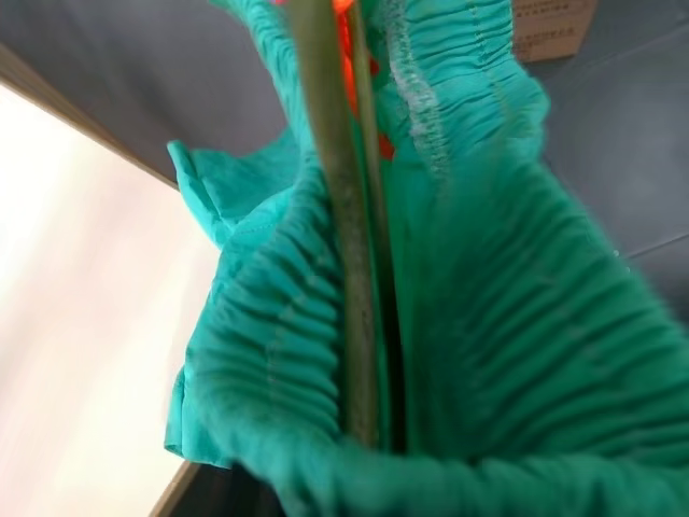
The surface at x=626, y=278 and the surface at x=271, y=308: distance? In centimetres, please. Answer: 6.8 cm
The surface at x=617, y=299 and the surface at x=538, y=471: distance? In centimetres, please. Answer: 3.7 cm
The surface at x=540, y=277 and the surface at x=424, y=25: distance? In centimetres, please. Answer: 7.8 cm
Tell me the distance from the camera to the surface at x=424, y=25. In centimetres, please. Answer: 11.8 cm
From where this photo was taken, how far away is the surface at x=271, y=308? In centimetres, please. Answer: 8.0 cm
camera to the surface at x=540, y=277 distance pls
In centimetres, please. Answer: 8.7 cm
